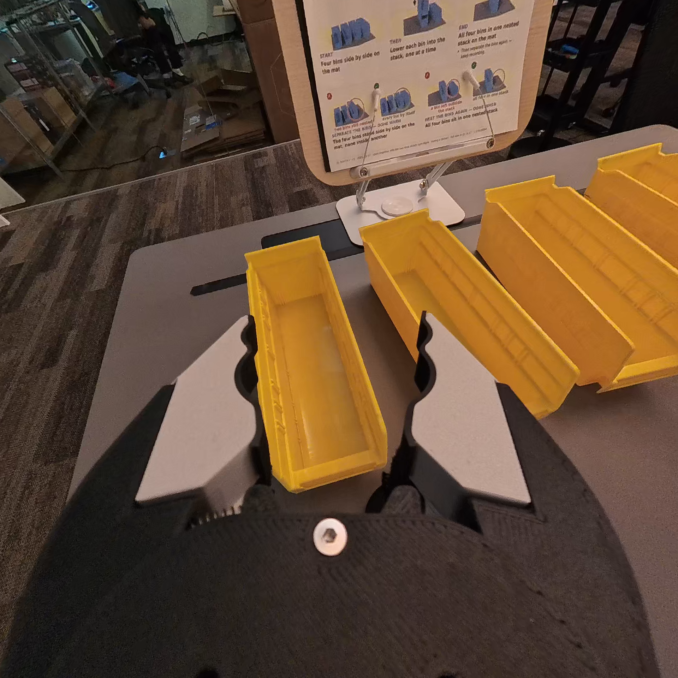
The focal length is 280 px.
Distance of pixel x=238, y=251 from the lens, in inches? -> approximately 21.9 in
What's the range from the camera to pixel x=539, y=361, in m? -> approximately 0.284 m
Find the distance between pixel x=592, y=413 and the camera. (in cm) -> approximately 32.6 cm
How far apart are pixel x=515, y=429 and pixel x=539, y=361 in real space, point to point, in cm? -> approximately 26.1 cm
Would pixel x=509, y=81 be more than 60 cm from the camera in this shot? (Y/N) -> N
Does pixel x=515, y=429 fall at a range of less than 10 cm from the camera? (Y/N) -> Y
